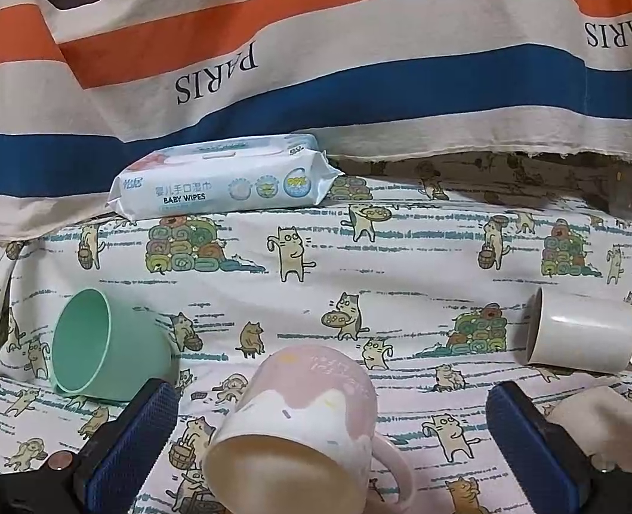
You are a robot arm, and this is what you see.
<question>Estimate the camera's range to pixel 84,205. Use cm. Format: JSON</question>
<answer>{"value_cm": 34}</answer>
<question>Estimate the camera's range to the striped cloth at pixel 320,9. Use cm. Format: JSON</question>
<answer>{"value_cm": 33}</answer>
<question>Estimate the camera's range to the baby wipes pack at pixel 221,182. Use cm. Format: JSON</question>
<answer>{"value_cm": 31}</answer>
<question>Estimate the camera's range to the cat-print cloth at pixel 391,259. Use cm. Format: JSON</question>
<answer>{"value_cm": 33}</answer>
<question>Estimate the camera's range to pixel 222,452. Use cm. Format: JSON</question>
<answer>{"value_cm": 15}</answer>
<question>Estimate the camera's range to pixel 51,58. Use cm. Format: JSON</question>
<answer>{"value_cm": 26}</answer>
